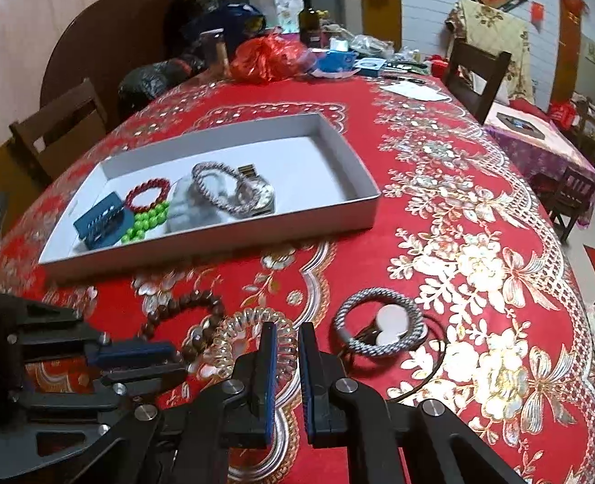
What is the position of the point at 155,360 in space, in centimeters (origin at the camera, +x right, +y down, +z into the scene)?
(-9.1, 7.6, 15.4)

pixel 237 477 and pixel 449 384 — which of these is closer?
pixel 237 477

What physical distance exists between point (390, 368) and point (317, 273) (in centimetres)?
9.1

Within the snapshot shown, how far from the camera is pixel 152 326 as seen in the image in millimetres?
183

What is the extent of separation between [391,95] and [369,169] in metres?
0.37

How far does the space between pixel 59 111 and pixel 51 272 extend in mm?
887

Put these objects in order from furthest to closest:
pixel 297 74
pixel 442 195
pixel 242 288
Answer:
pixel 297 74 → pixel 442 195 → pixel 242 288

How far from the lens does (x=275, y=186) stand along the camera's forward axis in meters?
0.30

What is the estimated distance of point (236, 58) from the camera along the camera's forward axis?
69.8 centimetres

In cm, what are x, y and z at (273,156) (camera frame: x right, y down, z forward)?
(-3.0, -10.9, 34.7)

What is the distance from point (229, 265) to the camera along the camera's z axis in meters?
0.23

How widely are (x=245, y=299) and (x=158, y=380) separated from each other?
8.7 cm

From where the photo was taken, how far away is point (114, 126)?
907 mm

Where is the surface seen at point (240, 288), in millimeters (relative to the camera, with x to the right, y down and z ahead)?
(-43, 35, 208)

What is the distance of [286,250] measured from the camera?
0.23 metres

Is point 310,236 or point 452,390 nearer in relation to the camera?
point 452,390

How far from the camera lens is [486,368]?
0.479 ft

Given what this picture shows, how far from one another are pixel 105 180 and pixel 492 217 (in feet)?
1.72

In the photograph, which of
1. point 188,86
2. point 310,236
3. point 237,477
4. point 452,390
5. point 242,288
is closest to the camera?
point 237,477

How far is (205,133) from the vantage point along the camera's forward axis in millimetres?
360

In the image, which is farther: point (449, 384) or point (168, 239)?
point (168, 239)

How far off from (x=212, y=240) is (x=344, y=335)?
127 millimetres

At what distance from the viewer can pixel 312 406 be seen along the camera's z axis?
72 millimetres
